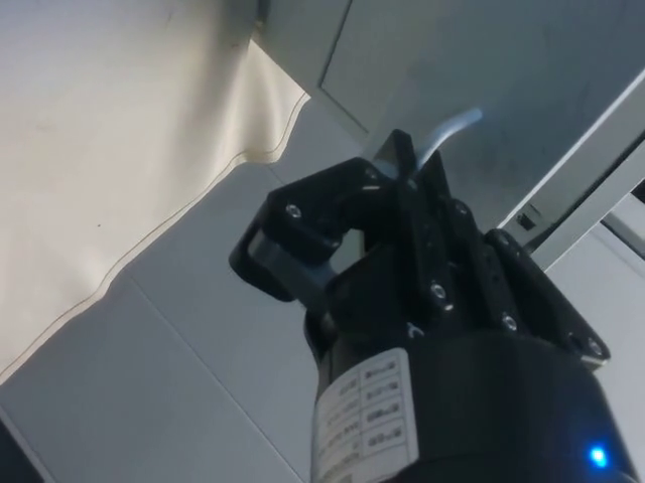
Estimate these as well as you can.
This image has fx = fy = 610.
Looking at the spot at (194,201) and the spot at (55,125), the one further back is the spot at (194,201).
The direct distance between the spot at (55,125) and the spot at (120,225) works out to 7.4in.
By my estimate, the spot at (133,394) is 52.7in from the camera.
